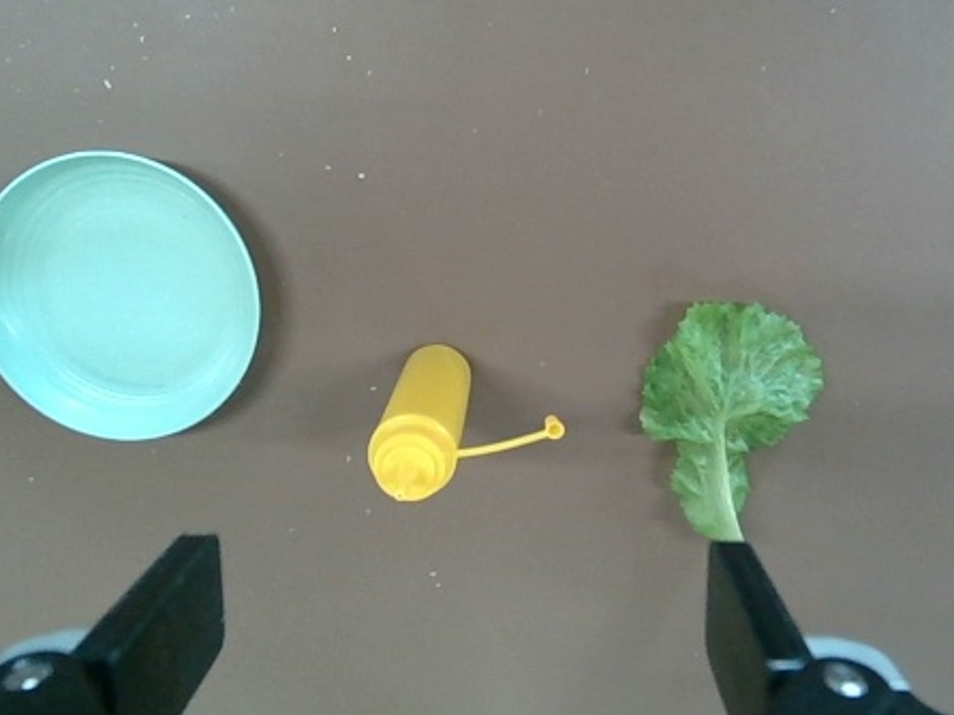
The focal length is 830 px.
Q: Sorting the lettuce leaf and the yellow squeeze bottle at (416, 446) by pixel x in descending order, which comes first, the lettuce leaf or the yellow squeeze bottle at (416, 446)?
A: the lettuce leaf
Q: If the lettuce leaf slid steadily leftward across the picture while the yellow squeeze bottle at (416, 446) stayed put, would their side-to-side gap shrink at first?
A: yes
